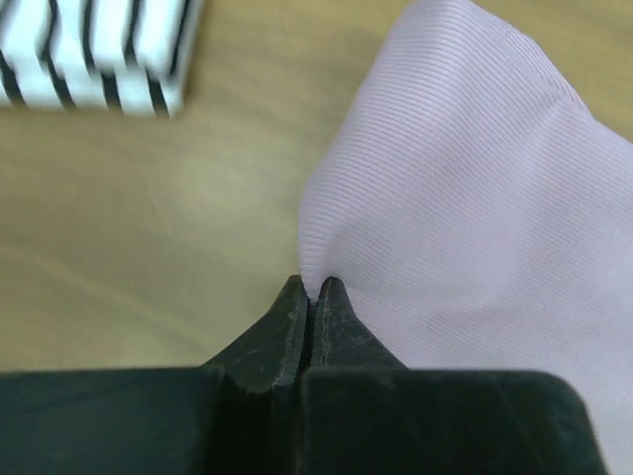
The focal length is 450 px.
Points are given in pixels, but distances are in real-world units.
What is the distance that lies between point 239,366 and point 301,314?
0.031 metres

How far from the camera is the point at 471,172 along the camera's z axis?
16.8 centimetres

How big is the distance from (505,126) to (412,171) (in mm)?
49

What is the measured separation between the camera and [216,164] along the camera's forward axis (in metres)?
0.194

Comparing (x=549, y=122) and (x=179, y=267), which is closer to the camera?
(x=549, y=122)

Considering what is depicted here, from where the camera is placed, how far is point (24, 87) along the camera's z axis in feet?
0.587

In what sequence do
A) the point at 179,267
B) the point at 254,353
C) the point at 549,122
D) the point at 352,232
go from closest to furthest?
the point at 254,353, the point at 352,232, the point at 549,122, the point at 179,267

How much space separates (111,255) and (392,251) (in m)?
0.124

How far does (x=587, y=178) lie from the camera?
0.177 metres

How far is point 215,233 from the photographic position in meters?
0.195

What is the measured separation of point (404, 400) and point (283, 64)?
0.180 metres

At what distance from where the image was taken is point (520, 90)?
0.551ft

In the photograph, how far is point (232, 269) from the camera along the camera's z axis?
19.5 centimetres

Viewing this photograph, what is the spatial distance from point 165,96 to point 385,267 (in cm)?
11.0

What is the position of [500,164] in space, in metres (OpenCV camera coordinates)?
(0.072, -0.028, 0.172)

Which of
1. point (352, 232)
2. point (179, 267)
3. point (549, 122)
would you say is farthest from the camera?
point (179, 267)

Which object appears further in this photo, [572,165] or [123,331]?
[123,331]

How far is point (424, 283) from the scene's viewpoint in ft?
0.556

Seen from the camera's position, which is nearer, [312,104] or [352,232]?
[352,232]

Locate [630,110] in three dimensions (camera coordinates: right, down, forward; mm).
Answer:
(130, -53, 179)

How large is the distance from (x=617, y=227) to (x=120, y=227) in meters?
0.210

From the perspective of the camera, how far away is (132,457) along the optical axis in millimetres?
31

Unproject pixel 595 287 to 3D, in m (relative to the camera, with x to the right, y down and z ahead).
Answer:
(0.116, 0.021, 0.180)
